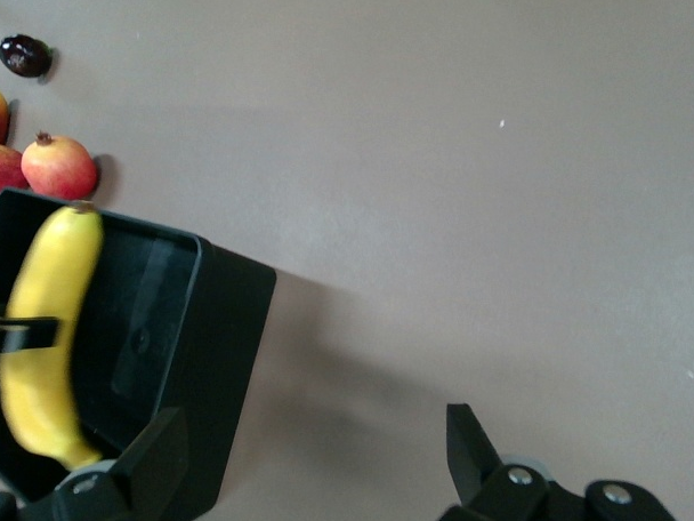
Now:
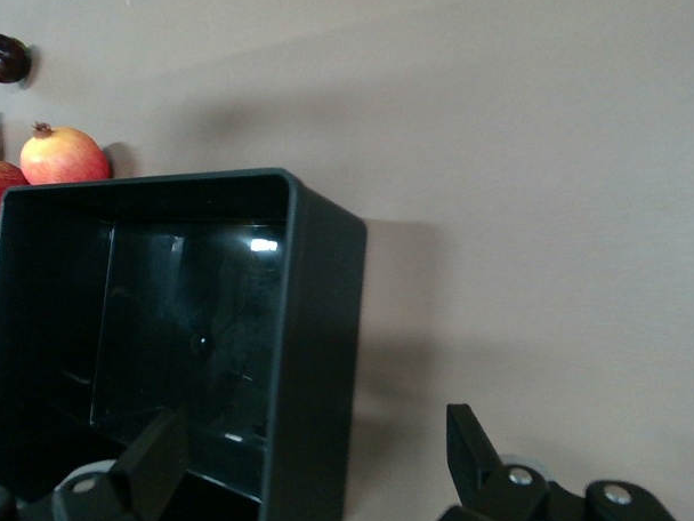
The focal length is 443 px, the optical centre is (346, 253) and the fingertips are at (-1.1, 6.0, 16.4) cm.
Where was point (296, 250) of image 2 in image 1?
[193, 299]
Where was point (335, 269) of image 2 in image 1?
[235, 311]
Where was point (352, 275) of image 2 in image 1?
[254, 315]
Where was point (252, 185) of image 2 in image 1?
[181, 238]
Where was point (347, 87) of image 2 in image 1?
[288, 159]
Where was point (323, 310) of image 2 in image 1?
[217, 341]
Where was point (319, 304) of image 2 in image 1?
[213, 337]
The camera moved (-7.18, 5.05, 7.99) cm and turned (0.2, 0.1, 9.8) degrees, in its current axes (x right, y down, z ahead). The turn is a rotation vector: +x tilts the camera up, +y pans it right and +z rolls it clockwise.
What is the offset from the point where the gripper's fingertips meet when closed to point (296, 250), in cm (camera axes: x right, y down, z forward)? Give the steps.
In image 1: (193, 299)
Lens distortion: small
Corrected for the turn = (193, 299) rotated by (-0.2, -0.1, -9.8) degrees = (202, 326)
Shift in x = 202 - 296 = -94 px
Pixels from centre = 202 - 346 = -144 px
Depth = (focal length * move right - pixels from centre * move ahead) / shift = (443 * (-7.18) - (-144) * 7.99) / (-94) = (-3180.74 - (-1150.56)) / (-94) = -2030.18 / (-94) = 21.6 cm
Right of the camera = (x - centre x) * depth / focal length = (296 - 346) * 21.6 / 443 = -2.4 cm
Down from the camera = (y - centre y) * depth / focal length = (250 - 253) * 21.6 / 443 = -0.1 cm
From the fingertips = (right, down, depth) - fingertips = (-2.4, -0.1, 21.6) - (-1.1, 6.0, 16.4) = (-1.3, -6.1, 5.2) cm
Between the fingers? no
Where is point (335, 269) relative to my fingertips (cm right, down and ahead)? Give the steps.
In image 1: (235, 311)
Lens distortion: small
Corrected for the turn = (235, 311) rotated by (-0.2, -0.1, -9.8) degrees = (246, 331)
Shift in x = 246 - 335 = -89 px
Pixels from centre = 246 - 346 = -100 px
Depth = (focal length * move right - pixels from centre * move ahead) / shift = (443 * (-7.18) - (-100) * 7.99) / (-89) = (-3180.74 - (-799)) / (-89) = -2381.74 / (-89) = 26.8 cm
Right of the camera = (x - centre x) * depth / focal length = (335 - 346) * 26.8 / 443 = -0.7 cm
Down from the camera = (y - centre y) * depth / focal length = (269 - 253) * 26.8 / 443 = 1.0 cm
From the fingertips = (right, down, depth) - fingertips = (-0.7, 1.0, 26.8) - (-1.1, 6.0, 16.4) = (0.4, -5.0, 10.4) cm
Between the fingers? no
